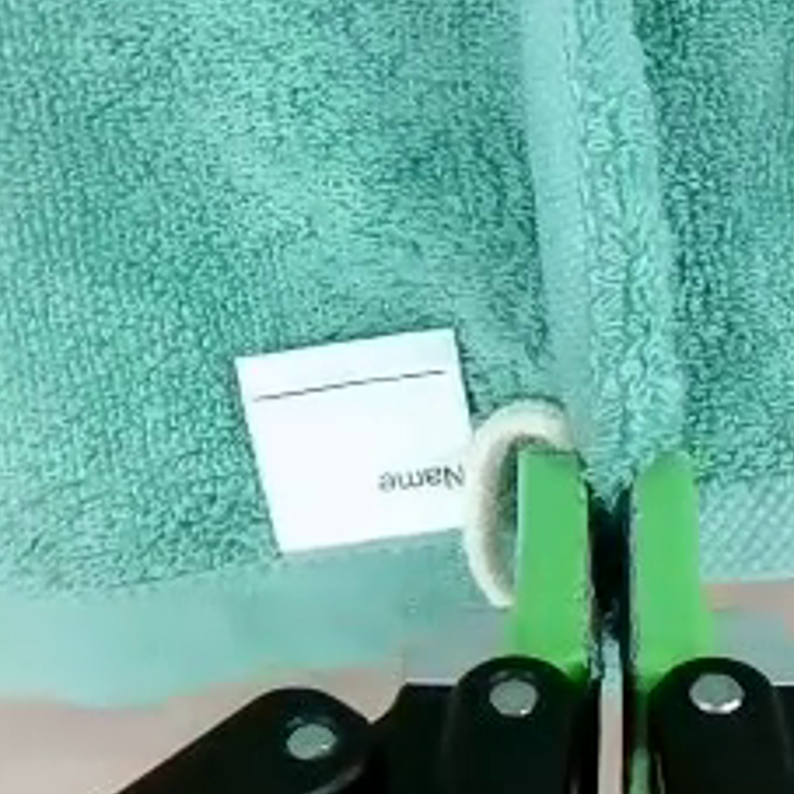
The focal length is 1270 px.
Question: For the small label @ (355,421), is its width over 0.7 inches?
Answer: yes

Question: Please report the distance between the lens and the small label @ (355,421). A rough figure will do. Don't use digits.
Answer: eight inches

